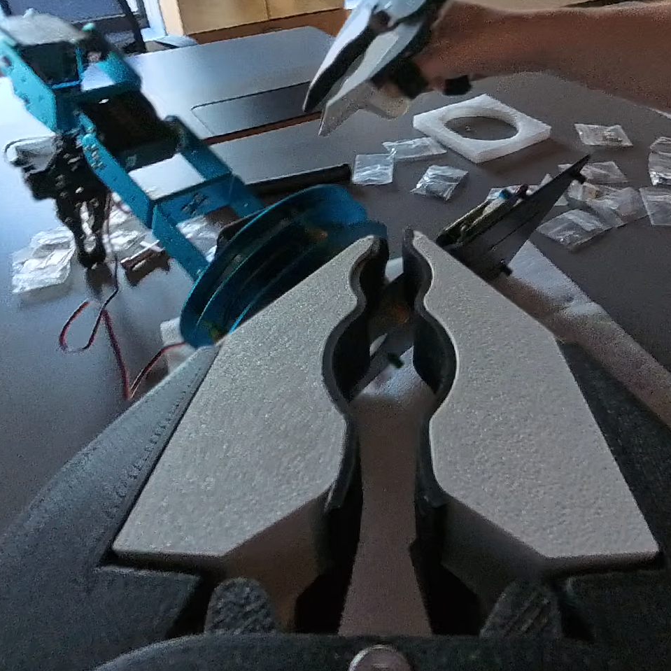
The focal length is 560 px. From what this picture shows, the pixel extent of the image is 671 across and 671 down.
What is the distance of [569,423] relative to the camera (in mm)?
79

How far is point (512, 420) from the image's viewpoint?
0.080 m

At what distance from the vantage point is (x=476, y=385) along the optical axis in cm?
8.6

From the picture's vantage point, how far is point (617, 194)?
527 millimetres

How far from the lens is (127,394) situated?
0.394 metres

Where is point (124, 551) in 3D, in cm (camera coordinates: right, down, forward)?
(-2.3, 2.4, 7.1)

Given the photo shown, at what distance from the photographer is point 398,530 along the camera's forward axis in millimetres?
310

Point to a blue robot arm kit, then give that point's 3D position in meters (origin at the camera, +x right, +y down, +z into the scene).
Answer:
[133,156], at (-0.115, -0.108, 0.340)

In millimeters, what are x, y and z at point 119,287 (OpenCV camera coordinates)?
(-167, -42, 473)

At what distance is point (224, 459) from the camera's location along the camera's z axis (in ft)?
0.262

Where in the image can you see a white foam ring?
(483, 125)

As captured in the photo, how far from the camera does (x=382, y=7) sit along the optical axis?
1.448 ft
